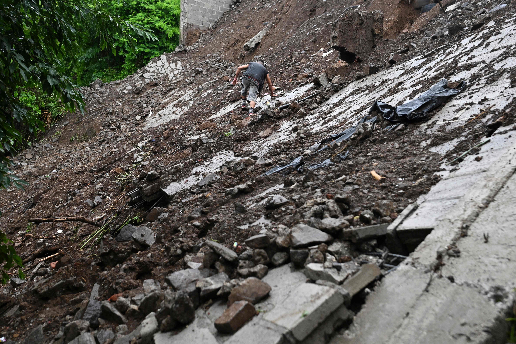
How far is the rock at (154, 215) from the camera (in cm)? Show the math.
Edge pixels: (159, 208), (148, 221)
Real span ≈ 21.8 cm
Apparent span = √((159 − 148)² + (221 − 208)²) = 17 px
Focal length ≈ 330 px
Depth = focal length × real span ÷ apparent span = 330 × 21.8 ÷ 17 = 423.2 cm
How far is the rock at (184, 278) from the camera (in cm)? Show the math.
Edge pixels: (170, 284), (198, 269)
Real span ≈ 22.4 cm
Apparent span = √((198 − 170)² + (284 − 269)²) = 32 px
Depth = focal length × real span ÷ apparent span = 330 × 22.4 ÷ 32 = 231.0 cm
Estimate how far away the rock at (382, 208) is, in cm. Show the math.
Edge pixels: (371, 208), (393, 208)
Real span ≈ 15.8 cm
Apparent span = 393 − 371 = 22 px
Depth = focal length × real span ÷ apparent span = 330 × 15.8 ÷ 22 = 237.0 cm
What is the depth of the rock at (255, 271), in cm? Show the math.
Edge pixels: (238, 269), (267, 272)
Real span ≈ 18.4 cm
Apparent span = √((267 − 238)² + (272 − 269)²) = 29 px
Depth = focal length × real span ÷ apparent span = 330 × 18.4 ÷ 29 = 209.4 cm
